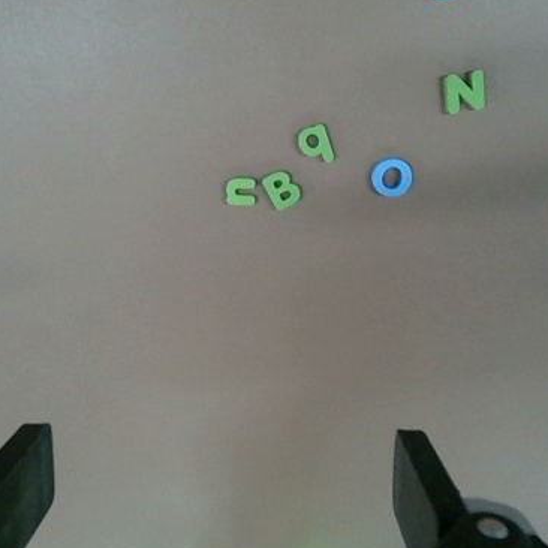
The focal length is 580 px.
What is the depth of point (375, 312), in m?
0.536
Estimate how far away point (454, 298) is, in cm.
53.0
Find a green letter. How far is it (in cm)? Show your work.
Pixel: (457, 93)
Endpoints: (443, 94), (485, 89)
Span in pixels = sqrt((485 - 443)^2 + (94 - 89)^2) = 42 px
Actual span ≈ 3.3 cm
Depth = focal length * actual span / span in pixels = 580 * 3.3 / 42 = 45.6 cm
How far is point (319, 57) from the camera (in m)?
0.464
